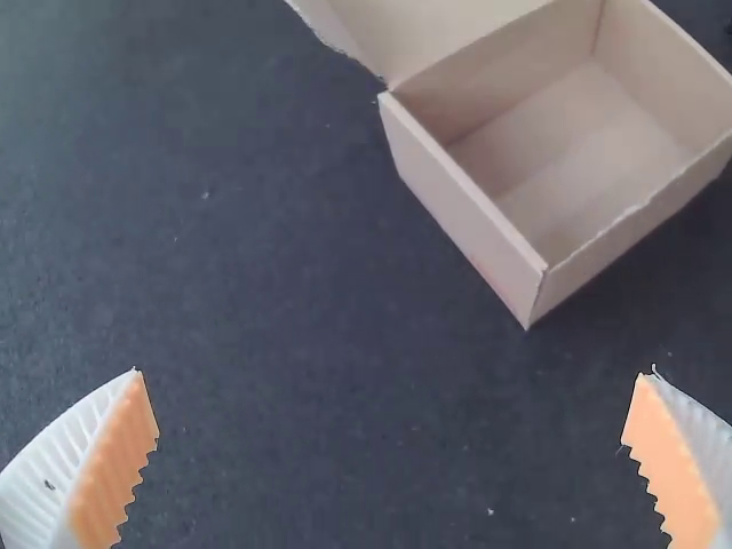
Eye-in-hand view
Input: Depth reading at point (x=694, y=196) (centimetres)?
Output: 35.8 centimeters
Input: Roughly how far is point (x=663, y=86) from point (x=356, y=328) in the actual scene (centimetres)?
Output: 24.6 centimeters
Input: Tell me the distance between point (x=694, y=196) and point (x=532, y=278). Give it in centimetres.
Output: 16.1 centimeters
